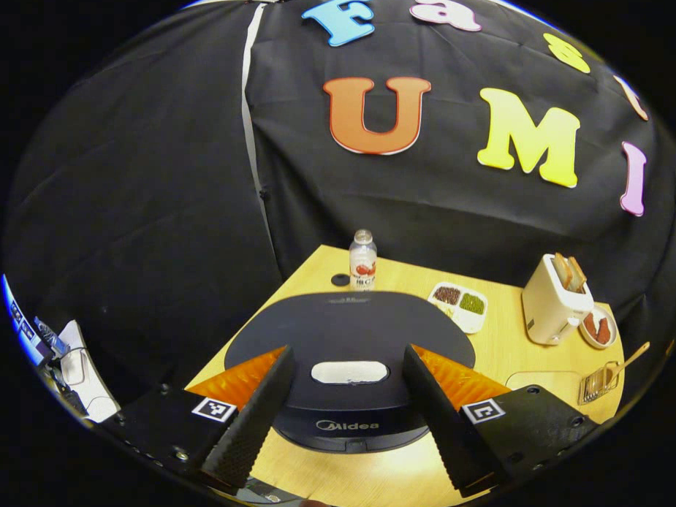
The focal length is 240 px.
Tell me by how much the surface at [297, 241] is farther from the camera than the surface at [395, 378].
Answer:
0.799 m.
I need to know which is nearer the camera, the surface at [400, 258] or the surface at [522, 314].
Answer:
The surface at [522, 314].
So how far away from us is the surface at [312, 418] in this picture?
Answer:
0.111 m.
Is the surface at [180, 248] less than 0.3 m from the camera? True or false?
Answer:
False.
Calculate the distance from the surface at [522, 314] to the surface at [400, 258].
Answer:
0.435 m.
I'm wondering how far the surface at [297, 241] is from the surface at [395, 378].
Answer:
0.838 m.
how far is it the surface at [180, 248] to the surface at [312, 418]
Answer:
0.742 m.
